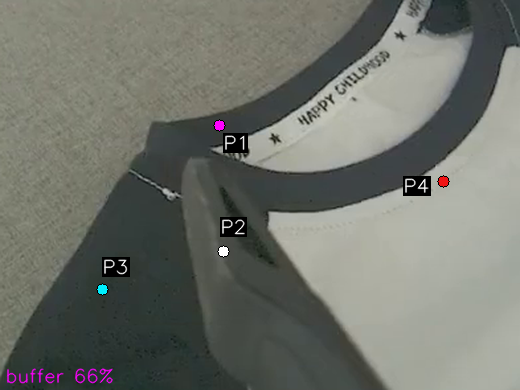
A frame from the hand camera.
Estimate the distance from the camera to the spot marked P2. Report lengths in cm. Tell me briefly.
9 cm, roughly.
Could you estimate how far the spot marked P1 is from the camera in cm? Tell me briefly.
That's 26 cm.
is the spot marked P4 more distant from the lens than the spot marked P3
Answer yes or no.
Yes
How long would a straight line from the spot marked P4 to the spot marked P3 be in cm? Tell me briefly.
Just about 13 cm.
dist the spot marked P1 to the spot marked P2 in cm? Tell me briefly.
About 18 cm, straight-line.
